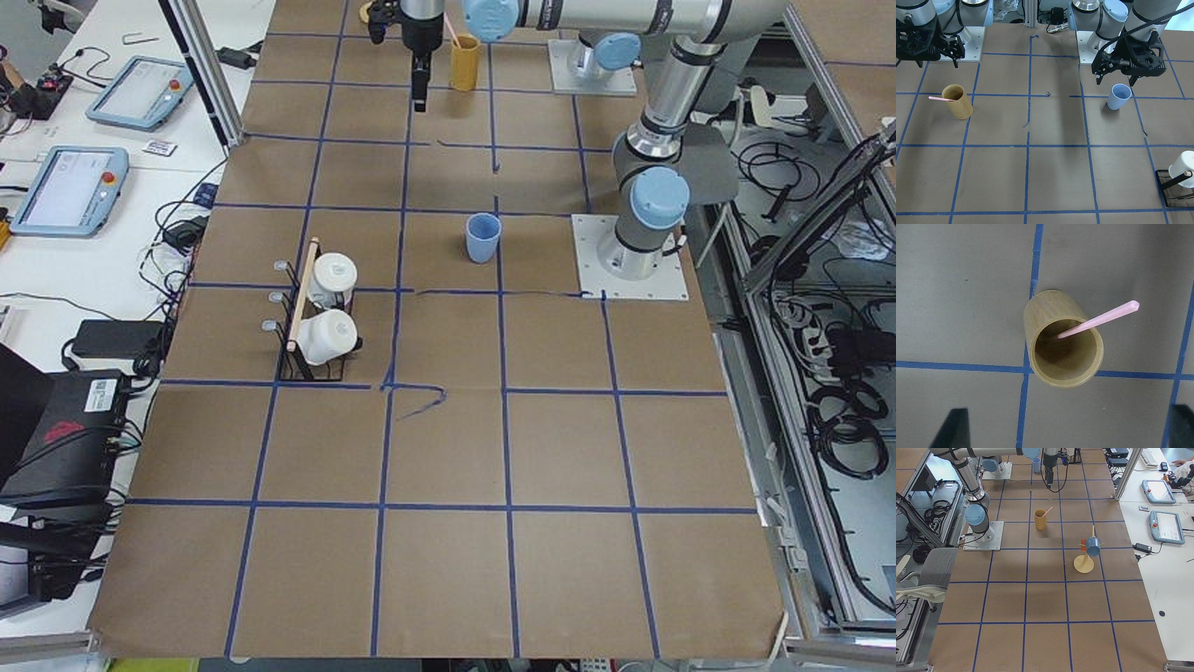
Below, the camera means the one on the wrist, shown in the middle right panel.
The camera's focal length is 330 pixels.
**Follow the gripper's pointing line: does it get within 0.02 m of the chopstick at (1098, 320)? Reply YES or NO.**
NO

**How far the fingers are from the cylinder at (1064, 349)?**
Close to 27.7 cm.

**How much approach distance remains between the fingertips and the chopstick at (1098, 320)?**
Around 15.3 cm to go.

